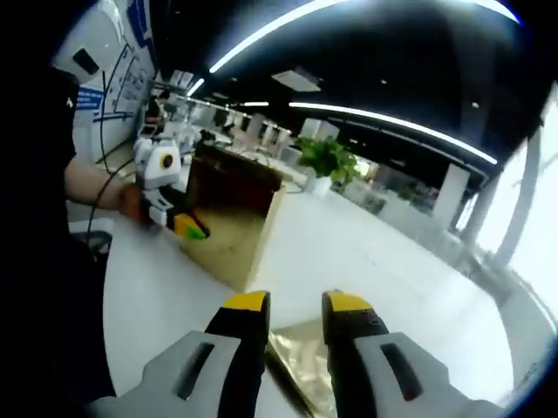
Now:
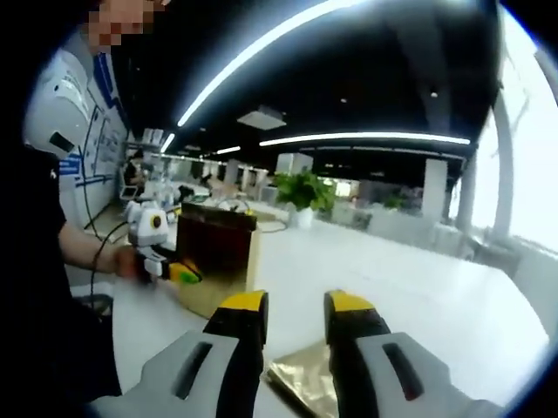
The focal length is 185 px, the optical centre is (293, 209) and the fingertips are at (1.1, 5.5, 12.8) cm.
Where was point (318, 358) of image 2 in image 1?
[315, 335]
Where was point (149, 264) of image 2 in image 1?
[154, 212]
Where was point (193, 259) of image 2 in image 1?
[204, 210]
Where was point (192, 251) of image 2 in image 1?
[202, 201]
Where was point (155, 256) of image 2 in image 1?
[162, 203]
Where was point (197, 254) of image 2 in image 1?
[208, 205]
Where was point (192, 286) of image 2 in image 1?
[198, 240]
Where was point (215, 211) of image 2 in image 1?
[235, 159]
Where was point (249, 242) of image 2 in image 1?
[270, 203]
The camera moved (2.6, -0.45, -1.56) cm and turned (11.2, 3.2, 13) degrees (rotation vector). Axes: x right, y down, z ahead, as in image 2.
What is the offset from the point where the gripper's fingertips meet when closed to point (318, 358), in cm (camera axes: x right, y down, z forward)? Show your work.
Match in image 1: (315, 335)
Lens distortion: too large to triangulate
Estimated depth ≈ 17.8 cm
Right of the camera ≈ 3.3 cm
Down from the camera ≈ 19.1 cm
Offset = (right, down, depth) − fingertips = (3.3, 19.1, 17.8) − (1.1, 5.5, 12.8) = (2.2, 13.6, 5.0) cm
If I closed now, would that point be between the fingertips? no
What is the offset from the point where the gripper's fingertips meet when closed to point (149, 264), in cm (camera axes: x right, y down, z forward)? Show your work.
Match in image 1: (154, 212)
Lens distortion: too large to triangulate
Estimated depth ≈ 20.6 cm
Right of the camera ≈ -21.5 cm
Down from the camera ≈ 8.2 cm
Offset = (right, down, depth) − fingertips = (-21.5, 8.2, 20.6) − (1.1, 5.5, 12.8) = (-22.6, 2.7, 7.8) cm
If I closed now, would that point be between the fingertips? no
